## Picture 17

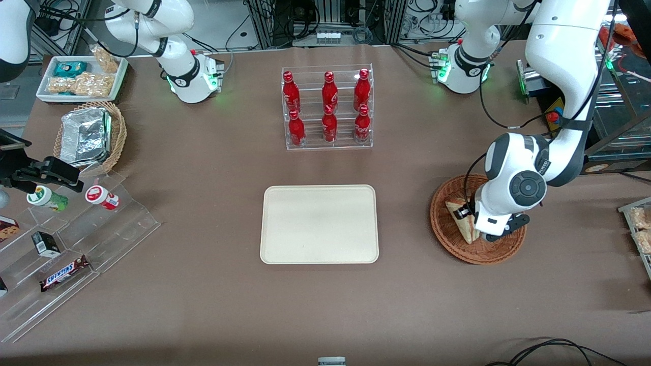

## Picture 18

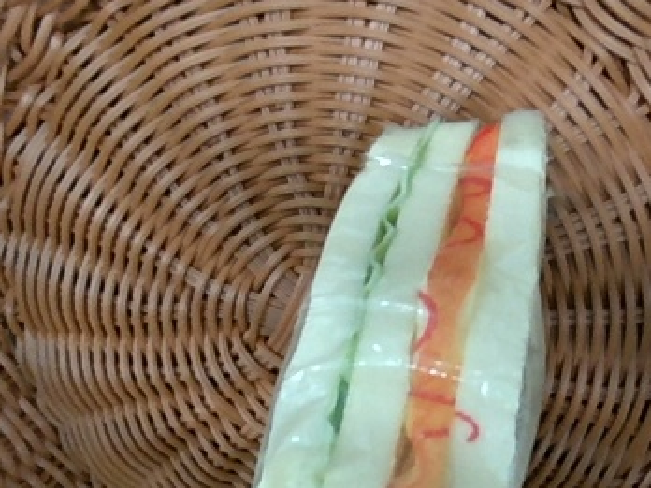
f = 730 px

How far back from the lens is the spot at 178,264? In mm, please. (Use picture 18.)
Around 231 mm.
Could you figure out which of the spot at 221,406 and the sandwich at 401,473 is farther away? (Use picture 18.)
The spot at 221,406 is the more distant one.
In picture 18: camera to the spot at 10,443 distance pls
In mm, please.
Close to 252 mm.
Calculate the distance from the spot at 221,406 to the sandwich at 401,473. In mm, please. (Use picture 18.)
Best guess: 119 mm.
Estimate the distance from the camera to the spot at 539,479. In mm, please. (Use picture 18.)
Roughly 213 mm from the viewpoint.
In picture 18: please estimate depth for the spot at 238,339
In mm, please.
Around 231 mm.
